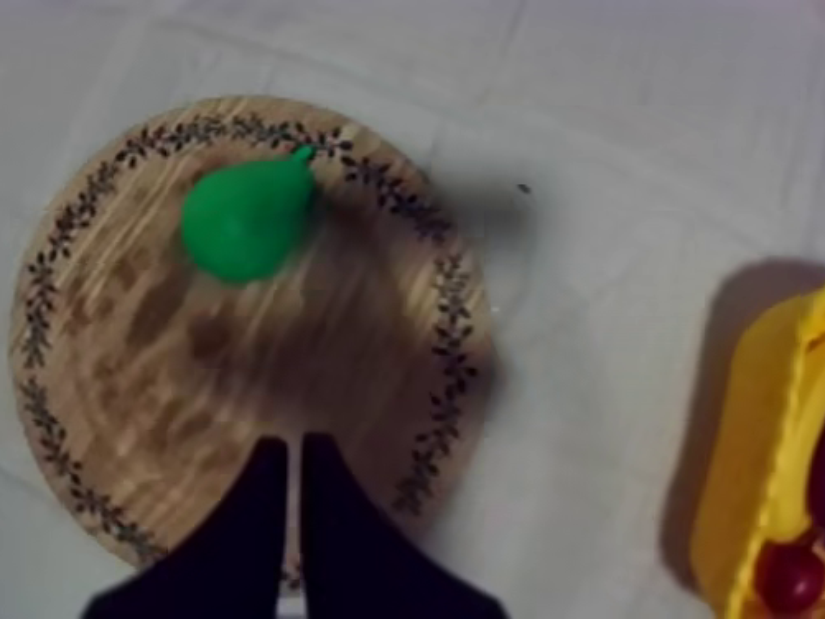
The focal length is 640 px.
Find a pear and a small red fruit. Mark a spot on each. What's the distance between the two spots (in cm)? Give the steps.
Pear: pixel (246, 214), depth ~ 33.4 cm
Small red fruit: pixel (791, 577), depth ~ 28.7 cm
Gap across the image ~ 39.0 cm
Depth gap = 33.4 - 28.7 = 4.7 cm
Straight-line distance = sqrt(gap across the image**2 + depth gap**2) = sqrt(39.0**2 + 4.7**2) = 39.3 cm
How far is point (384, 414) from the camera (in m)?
0.363
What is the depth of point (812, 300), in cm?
23.4
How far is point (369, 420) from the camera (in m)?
0.364
